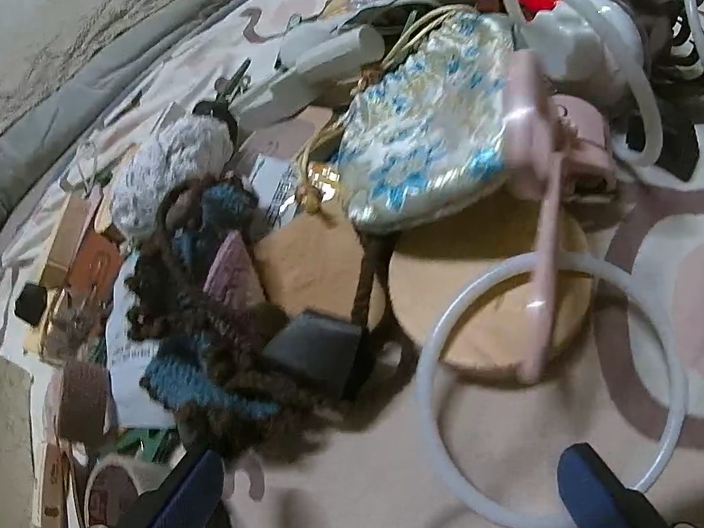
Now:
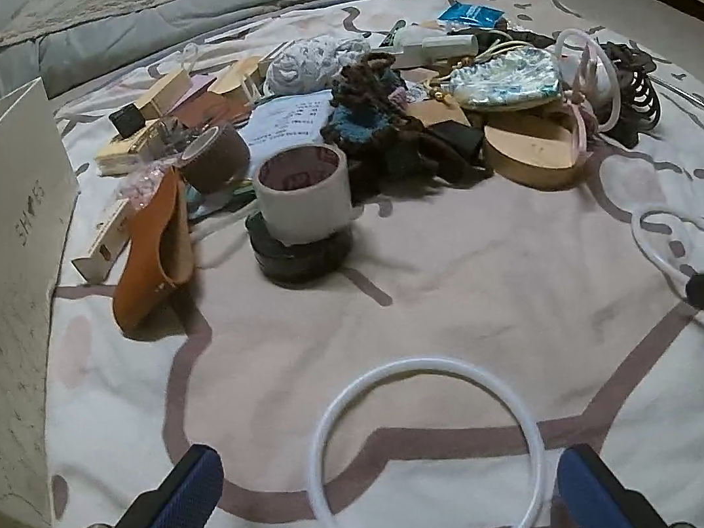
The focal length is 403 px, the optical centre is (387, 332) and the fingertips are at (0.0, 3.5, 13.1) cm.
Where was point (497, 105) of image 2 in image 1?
[393, 223]
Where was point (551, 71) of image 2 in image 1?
[498, 84]
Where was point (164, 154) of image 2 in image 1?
[65, 350]
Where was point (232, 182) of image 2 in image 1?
[109, 431]
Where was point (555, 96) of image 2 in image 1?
[502, 178]
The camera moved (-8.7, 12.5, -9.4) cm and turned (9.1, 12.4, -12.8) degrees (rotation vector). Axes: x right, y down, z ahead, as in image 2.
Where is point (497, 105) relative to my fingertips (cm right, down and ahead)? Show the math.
In image 1: (393, 223)
Lens distortion: too large to triangulate
Depth by eye ≈ 21.6 cm
Right of the camera ≈ 6.9 cm
Down from the camera ≈ -14.2 cm
From the fingertips = (right, down, depth) − fingertips = (6.9, -14.2, 21.6) − (0.0, 3.5, 13.1) = (6.9, -17.7, 8.5) cm
Would closing now pinch that exact spot? no
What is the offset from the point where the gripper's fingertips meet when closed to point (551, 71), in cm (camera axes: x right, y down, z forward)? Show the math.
In image 1: (498, 84)
Lens distortion: too large to triangulate
Depth by eye ≈ 21.2 cm
Right of the camera ≈ 11.0 cm
Down from the camera ≈ -17.5 cm
From the fingertips = (right, down, depth) − fingertips = (11.0, -17.5, 21.2) − (0.0, 3.5, 13.1) = (11.0, -21.0, 8.1) cm
Would closing now pinch that exact spot? no
